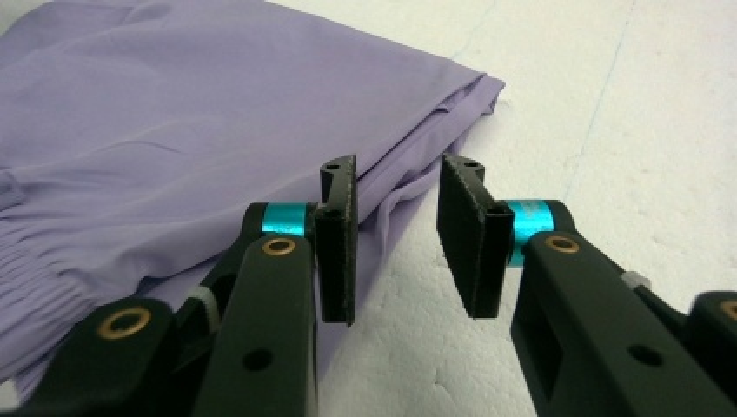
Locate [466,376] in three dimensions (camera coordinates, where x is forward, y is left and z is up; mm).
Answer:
(114, -30, -51)

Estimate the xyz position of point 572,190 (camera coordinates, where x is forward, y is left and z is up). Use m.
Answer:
(0.148, -0.080, 0.007)

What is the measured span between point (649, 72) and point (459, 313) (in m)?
0.156

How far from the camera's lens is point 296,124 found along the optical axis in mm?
169

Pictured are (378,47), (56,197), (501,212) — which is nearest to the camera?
(501,212)

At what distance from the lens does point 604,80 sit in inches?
7.08

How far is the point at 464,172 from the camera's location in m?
0.100

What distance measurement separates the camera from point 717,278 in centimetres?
12.6

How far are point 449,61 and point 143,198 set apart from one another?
0.483 ft

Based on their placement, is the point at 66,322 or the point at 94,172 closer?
the point at 66,322

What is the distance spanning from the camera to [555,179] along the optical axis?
0.151 meters

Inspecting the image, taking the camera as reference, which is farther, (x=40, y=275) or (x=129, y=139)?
(x=129, y=139)

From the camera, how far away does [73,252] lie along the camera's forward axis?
12.8 cm

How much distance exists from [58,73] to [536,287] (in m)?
0.238

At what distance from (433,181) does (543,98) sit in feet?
0.242

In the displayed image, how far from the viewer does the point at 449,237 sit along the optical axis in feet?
0.347

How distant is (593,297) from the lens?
0.061m

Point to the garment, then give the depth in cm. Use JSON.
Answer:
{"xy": [174, 112], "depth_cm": 17.6}
